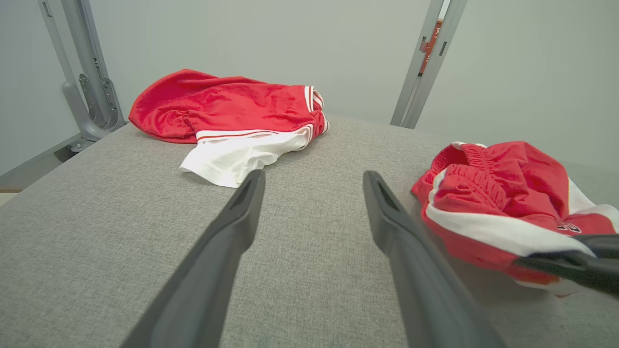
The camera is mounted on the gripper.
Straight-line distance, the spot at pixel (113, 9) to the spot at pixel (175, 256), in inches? 34.5 inches
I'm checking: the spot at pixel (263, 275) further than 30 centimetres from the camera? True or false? false
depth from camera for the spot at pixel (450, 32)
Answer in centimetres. 60.6 centimetres
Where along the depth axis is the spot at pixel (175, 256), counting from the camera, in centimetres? 19.8 centimetres
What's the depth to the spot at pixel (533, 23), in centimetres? 56.4 centimetres
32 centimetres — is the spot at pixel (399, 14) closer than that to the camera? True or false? false
